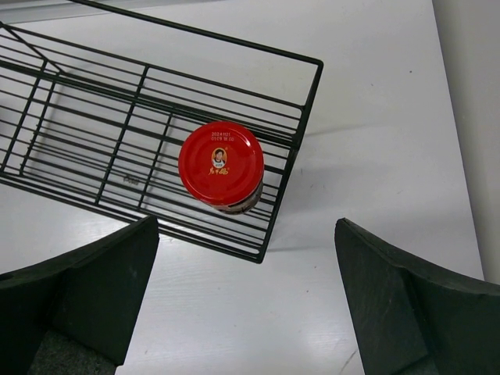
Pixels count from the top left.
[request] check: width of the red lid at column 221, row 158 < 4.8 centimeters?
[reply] no
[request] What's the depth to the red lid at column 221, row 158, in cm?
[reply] 23.5 centimeters
